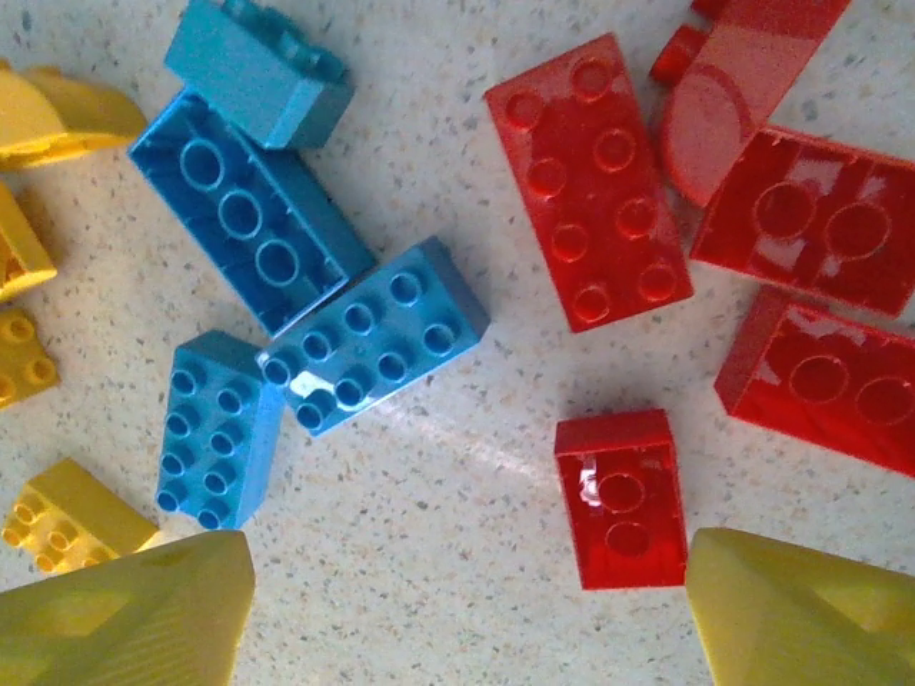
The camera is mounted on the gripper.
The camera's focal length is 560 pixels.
Query: From the tips of the fingers, how far is it to the small red brick located at x=619, y=493? [meters] Leave out the unit.
Result: 0.076
